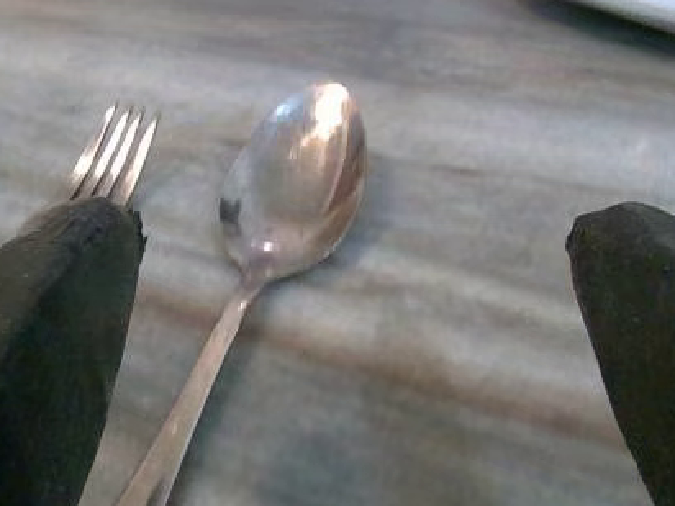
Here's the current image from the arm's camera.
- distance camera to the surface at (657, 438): 8.3 centimetres
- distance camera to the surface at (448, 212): 19.8 centimetres
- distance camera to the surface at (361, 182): 19.1 centimetres
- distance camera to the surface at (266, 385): 15.1 centimetres
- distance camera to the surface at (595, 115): 24.1 centimetres
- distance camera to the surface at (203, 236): 18.8 centimetres
